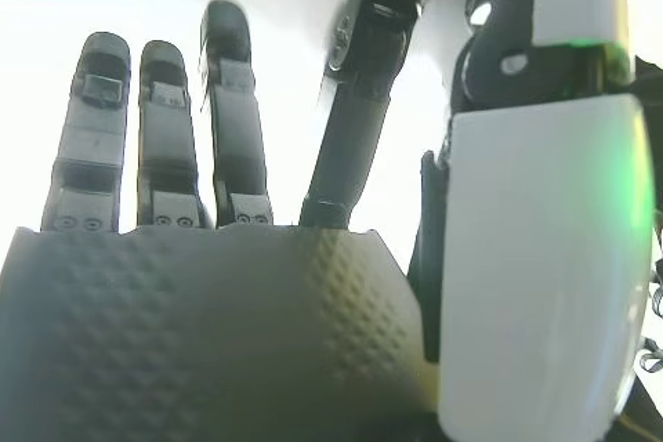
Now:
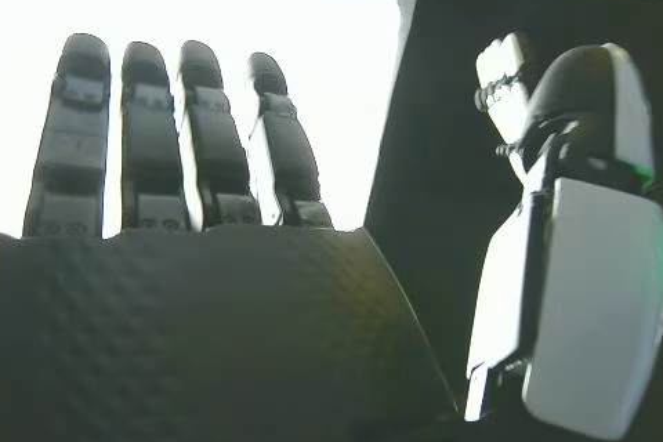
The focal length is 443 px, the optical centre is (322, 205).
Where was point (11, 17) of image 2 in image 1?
out of view
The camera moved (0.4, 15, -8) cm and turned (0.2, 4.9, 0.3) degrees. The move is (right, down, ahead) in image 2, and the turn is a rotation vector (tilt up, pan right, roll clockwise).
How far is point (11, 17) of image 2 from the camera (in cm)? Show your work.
Same point in image 1: out of view, so can't triangulate
Estimated depth ~ 34.5 cm
